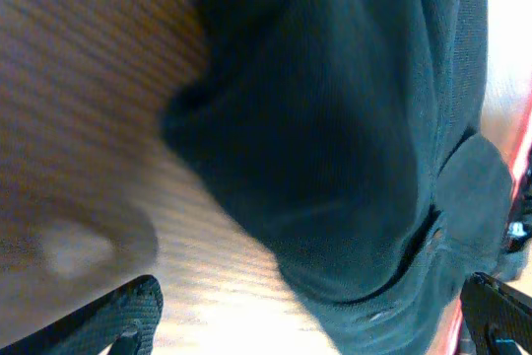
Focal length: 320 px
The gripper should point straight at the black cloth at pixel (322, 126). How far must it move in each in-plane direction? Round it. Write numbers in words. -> Right: zero centimetres / up: five centimetres
